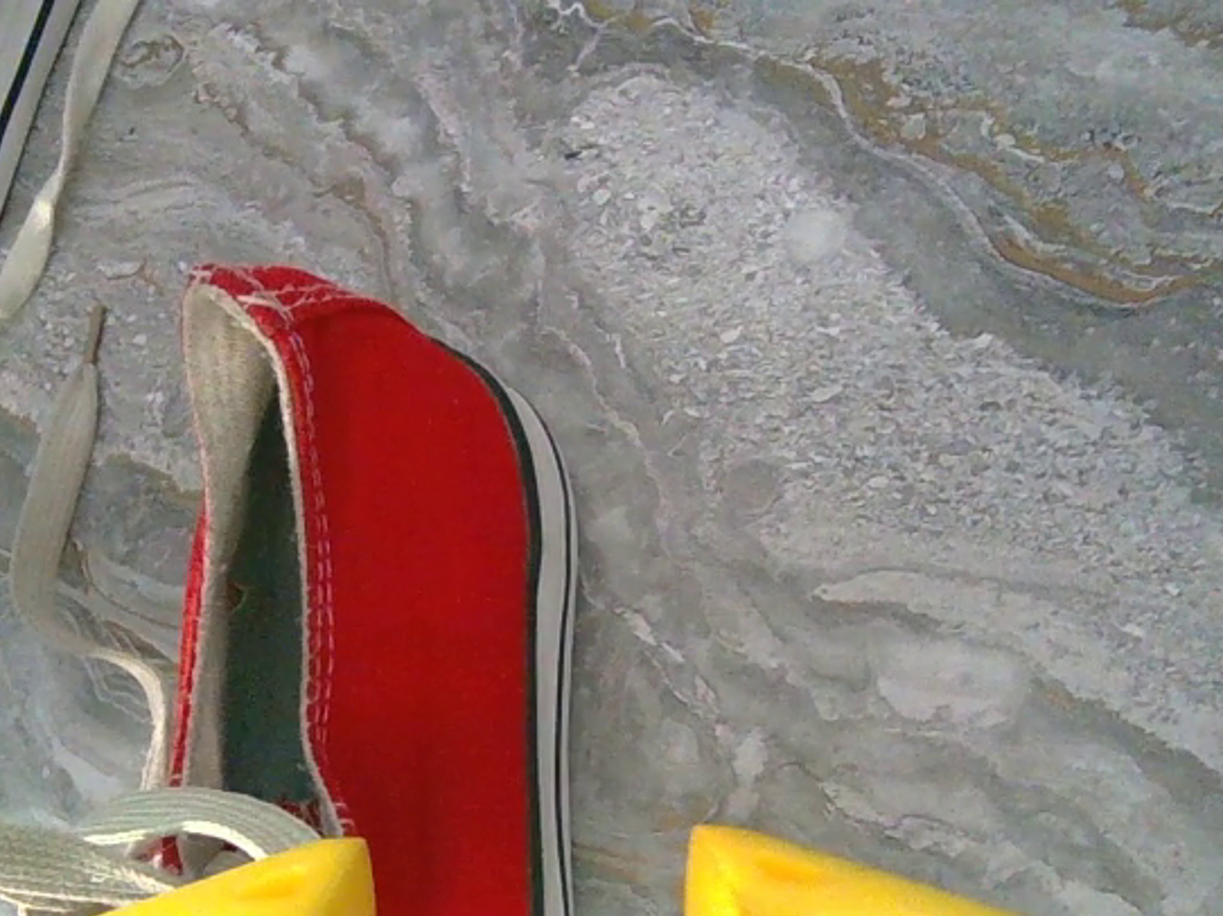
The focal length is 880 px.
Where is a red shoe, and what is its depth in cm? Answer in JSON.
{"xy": [377, 596], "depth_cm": 14.7}
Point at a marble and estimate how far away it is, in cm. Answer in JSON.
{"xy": [856, 292], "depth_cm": 17.5}
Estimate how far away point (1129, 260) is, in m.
0.16
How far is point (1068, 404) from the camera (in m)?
0.16
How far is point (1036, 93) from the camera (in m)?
0.17
